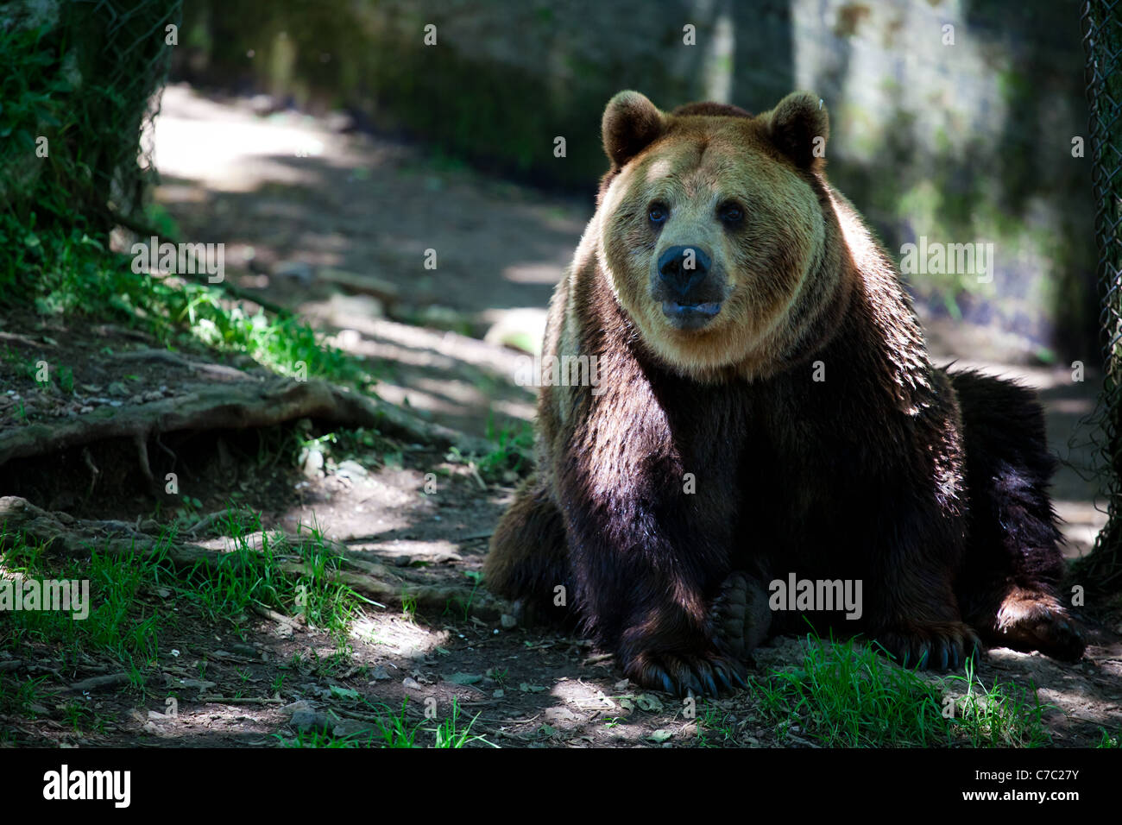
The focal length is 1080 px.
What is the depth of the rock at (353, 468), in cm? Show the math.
Edge pixels: (336, 467), (368, 472)
Physical span: about 19.6 cm
Span in pixels = sqrt((368 - 336)^2 + (472 - 467)^2) = 32 px
Depth = focal length * physical span / span in pixels = 1080 * 19.6 / 32 = 661.5 cm
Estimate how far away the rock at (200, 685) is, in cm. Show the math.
Edge pixels: (179, 681), (215, 686)
Physical span: about 14.1 cm
Span in pixels = sqrt((215 - 179)^2 + (686 - 681)^2) = 36 px
Depth = focal length * physical span / span in pixels = 1080 * 14.1 / 36 = 423.0 cm
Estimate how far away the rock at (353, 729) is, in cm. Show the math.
Edge pixels: (332, 730), (379, 730)
Physical span: about 17.2 cm
Span in pixels = 379 - 332 = 47 px
Depth = focal length * physical span / span in pixels = 1080 * 17.2 / 47 = 395.2 cm
